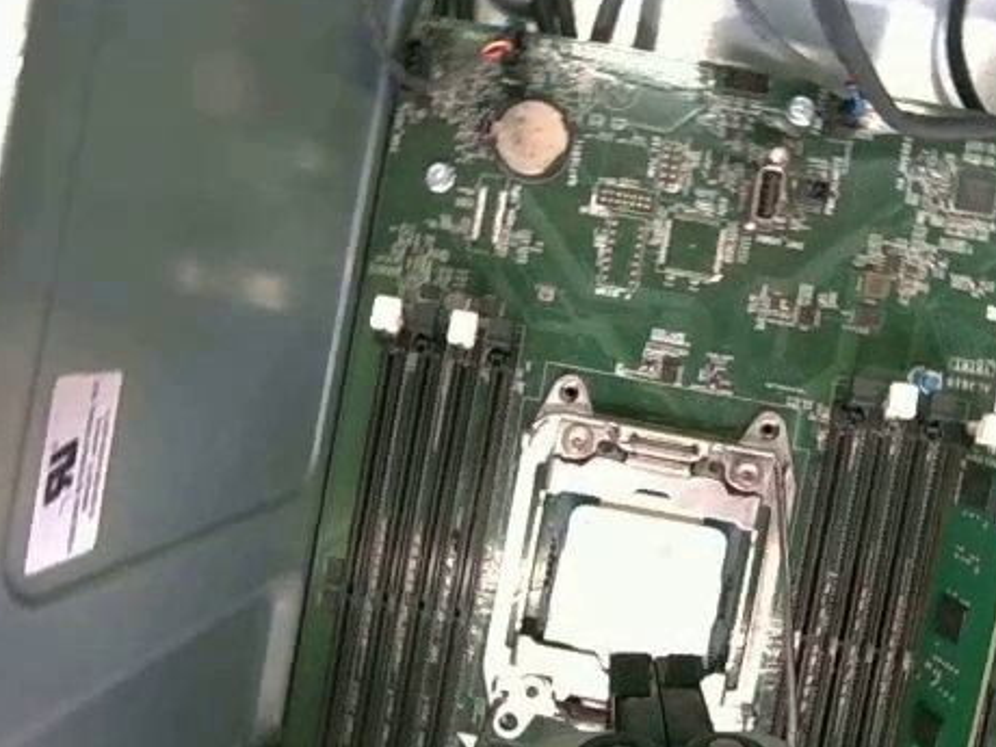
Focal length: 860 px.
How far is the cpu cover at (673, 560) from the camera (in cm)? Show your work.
Real size ≈ 7.8 cm
Edge pixels: (504, 555), (789, 564)
Size in pixels = √((789 - 504)² + (564 - 555)²) = 285 px
Distance from the camera = focal length · real size / size in pixels = 860 · 7.8 / 285 = 23.5 cm
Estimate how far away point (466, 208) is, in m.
0.238
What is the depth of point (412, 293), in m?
0.239
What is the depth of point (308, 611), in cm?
24.0
